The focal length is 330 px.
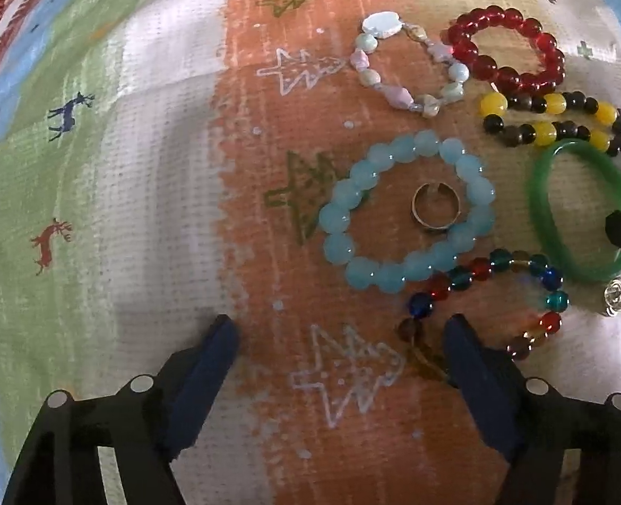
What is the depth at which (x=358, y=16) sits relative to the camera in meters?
0.144

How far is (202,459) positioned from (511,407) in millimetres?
110

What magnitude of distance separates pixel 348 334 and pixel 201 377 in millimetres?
54

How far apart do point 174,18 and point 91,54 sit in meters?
0.062

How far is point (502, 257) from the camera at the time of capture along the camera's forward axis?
112 millimetres

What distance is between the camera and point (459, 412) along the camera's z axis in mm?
105

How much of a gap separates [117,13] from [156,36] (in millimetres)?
74

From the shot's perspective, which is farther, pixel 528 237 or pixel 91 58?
pixel 91 58

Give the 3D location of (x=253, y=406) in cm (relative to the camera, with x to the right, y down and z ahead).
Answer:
(-2.2, 5.6, 10.9)

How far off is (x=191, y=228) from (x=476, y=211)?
0.114m

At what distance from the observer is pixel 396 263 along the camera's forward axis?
0.387ft

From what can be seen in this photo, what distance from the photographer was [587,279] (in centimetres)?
10.7

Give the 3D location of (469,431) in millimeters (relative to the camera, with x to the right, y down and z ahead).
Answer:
(61, 72, 103)

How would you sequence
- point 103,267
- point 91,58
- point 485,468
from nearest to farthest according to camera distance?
1. point 485,468
2. point 103,267
3. point 91,58

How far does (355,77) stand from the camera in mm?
136

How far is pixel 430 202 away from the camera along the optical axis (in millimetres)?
121

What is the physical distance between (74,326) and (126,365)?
0.036m

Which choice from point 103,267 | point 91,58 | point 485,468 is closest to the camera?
point 485,468

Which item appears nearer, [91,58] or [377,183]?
[377,183]

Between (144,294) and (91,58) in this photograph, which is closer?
(144,294)

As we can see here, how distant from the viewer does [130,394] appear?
0.071 meters

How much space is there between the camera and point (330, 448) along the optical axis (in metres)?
0.105

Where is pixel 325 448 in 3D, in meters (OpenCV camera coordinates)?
(0.004, 0.072, 0.105)
